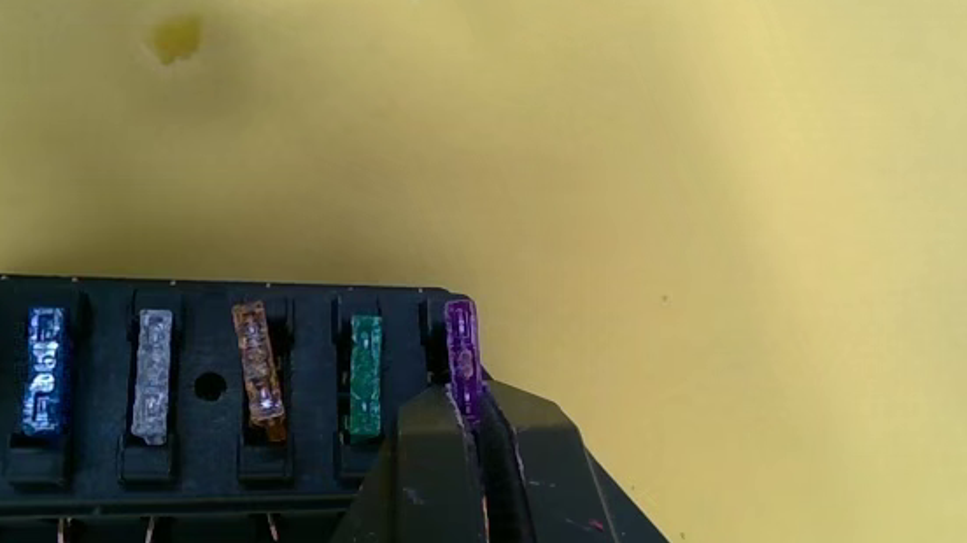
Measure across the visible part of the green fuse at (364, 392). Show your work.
Real span: about 1.9 cm
Edge pixels: (364, 316), (364, 437)
Span in pixels = 437 - 316 = 121 px
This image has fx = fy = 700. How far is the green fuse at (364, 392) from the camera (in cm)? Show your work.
Depth = focal length * real span / span in pixels = 700 * 1.9 / 121 = 11.0 cm
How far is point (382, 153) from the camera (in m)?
0.15
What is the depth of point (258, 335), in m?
0.11
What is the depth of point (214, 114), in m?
0.14
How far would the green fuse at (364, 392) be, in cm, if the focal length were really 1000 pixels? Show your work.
Depth = focal length * real span / span in pixels = 1000 * 1.9 / 121 = 15.7 cm
